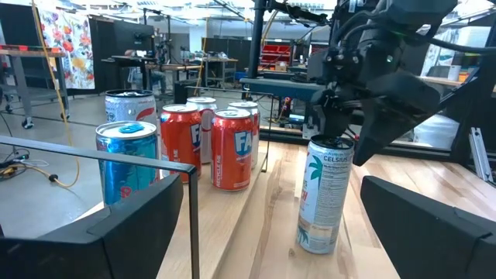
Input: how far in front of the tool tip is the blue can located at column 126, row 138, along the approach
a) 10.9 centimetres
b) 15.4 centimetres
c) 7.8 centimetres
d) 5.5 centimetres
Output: a) 10.9 centimetres
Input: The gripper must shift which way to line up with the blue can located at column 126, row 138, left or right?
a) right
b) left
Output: b) left
